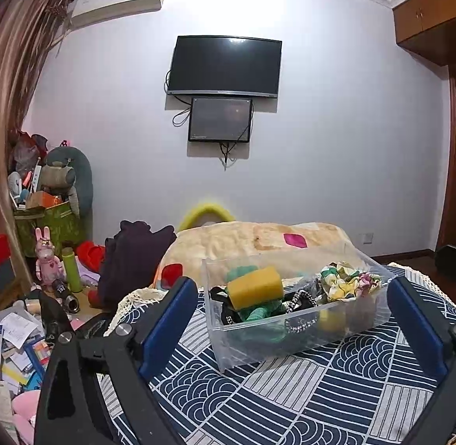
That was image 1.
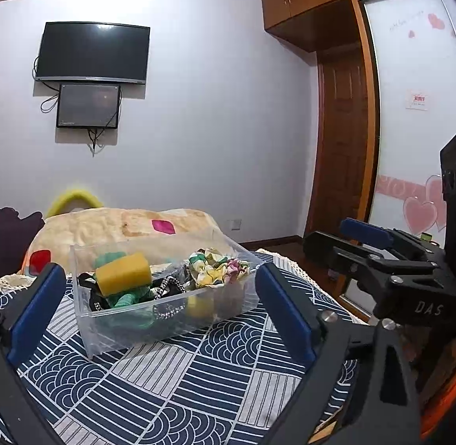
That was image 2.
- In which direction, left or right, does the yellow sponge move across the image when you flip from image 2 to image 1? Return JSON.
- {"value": "right"}
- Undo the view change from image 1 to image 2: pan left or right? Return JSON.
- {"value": "left"}
